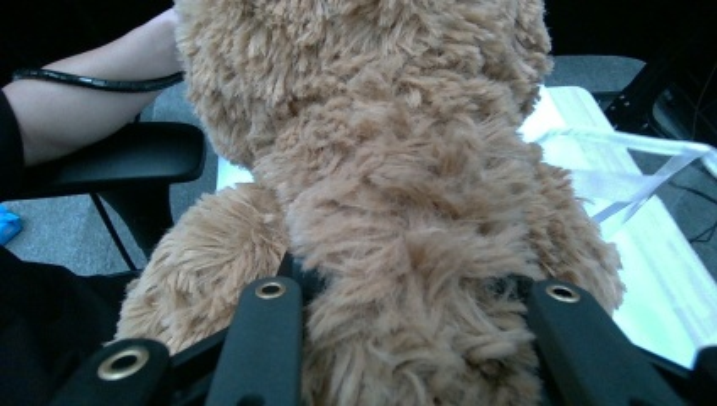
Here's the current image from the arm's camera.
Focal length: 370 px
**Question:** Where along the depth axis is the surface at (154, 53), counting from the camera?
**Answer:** approximately 39.6 centimetres

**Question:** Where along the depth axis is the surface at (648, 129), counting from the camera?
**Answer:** approximately 146.1 centimetres

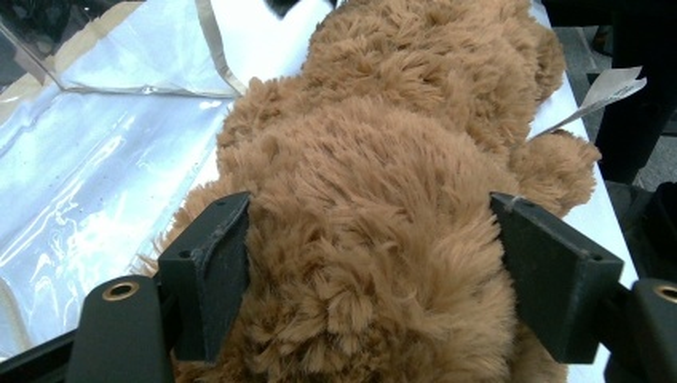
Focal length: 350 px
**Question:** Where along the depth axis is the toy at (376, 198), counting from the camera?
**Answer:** approximately 8.5 centimetres

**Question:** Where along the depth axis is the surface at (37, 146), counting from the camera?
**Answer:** approximately 30.1 centimetres

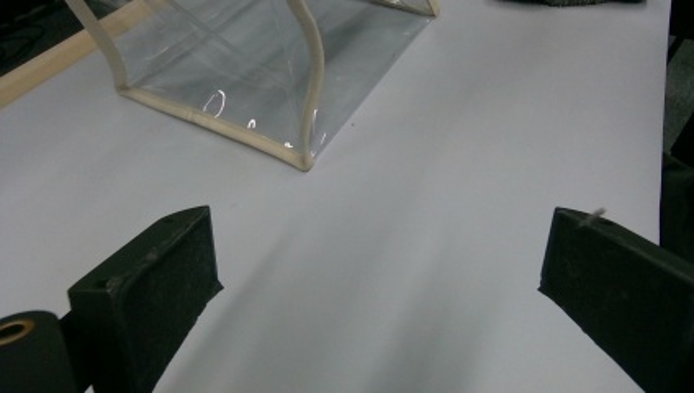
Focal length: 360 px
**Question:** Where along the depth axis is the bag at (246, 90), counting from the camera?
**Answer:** approximately 31.9 centimetres

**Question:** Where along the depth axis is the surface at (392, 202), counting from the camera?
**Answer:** approximately 24.6 centimetres

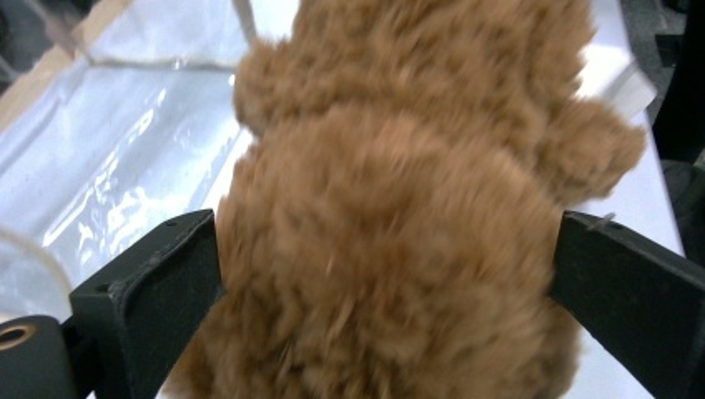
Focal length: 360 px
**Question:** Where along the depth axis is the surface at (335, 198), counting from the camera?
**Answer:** approximately 7.9 centimetres

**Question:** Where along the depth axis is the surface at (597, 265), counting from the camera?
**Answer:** approximately 7.2 centimetres

